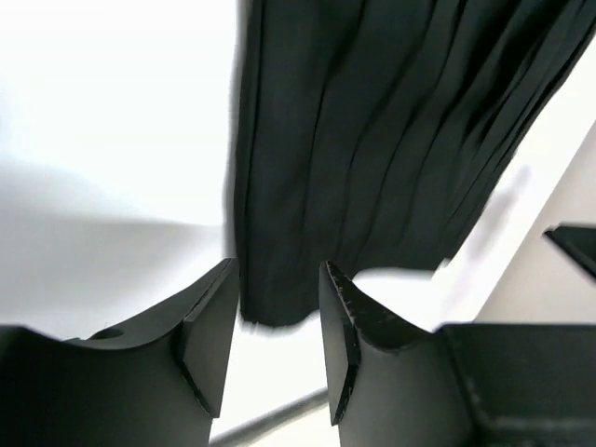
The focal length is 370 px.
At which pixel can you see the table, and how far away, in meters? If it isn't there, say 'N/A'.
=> (113, 112), 0.144 metres
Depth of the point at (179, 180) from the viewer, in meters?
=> I'd estimate 0.178 metres.
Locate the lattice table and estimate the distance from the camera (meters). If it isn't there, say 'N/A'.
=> N/A
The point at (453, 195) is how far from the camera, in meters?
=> 0.362 metres, roughly.
